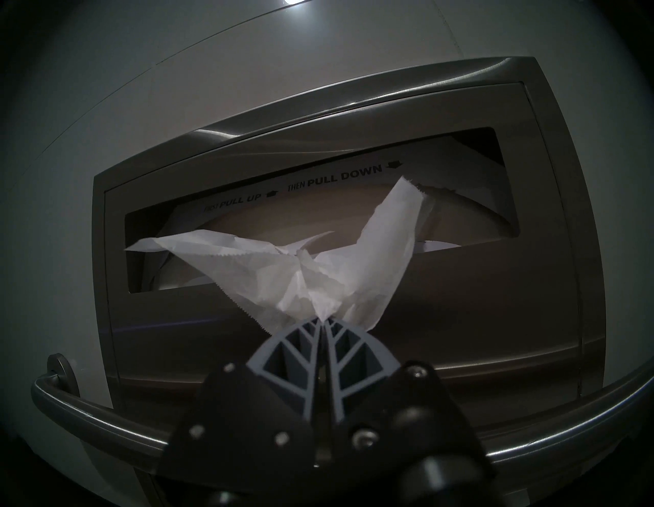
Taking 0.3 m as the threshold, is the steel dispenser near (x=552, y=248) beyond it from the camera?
No.
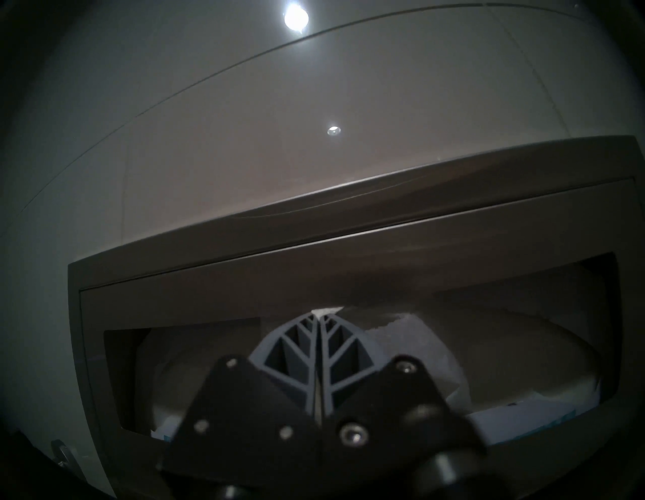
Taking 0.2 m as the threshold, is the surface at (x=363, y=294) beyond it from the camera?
No.
